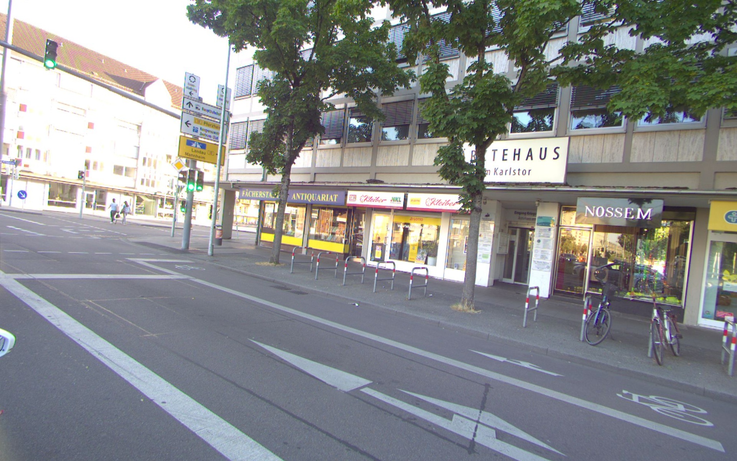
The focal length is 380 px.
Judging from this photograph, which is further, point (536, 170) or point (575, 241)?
point (575, 241)

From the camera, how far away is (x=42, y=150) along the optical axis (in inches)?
1767

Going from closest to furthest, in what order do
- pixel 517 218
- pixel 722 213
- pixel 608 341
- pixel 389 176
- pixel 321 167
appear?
pixel 608 341 < pixel 722 213 < pixel 517 218 < pixel 389 176 < pixel 321 167

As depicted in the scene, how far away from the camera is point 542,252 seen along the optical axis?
12.1 m

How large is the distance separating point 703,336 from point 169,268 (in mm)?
13559

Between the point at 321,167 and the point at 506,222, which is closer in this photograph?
the point at 506,222

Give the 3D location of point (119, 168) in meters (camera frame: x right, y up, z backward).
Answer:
(-37.61, 10.45, -56.91)

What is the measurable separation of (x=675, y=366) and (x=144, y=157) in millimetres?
62850

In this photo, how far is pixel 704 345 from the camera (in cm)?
786

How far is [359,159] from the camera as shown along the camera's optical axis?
54.6ft

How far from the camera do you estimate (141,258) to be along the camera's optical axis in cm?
1185

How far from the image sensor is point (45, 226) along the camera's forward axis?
18679 millimetres

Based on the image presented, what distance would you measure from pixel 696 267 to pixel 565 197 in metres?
3.61

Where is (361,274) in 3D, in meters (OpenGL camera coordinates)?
(-0.30, -1.13, -13.37)

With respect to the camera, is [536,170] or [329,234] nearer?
[536,170]

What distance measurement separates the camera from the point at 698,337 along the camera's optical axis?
873cm

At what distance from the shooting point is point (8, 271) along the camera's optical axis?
719cm

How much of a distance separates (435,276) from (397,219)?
109 inches

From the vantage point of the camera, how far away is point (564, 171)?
33.7 ft

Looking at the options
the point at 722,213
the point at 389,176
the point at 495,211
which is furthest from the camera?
the point at 389,176

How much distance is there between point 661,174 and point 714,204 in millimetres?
2194

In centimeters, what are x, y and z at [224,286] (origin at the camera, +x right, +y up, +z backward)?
(-337, -102, -875)

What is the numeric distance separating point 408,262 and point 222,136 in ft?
28.1
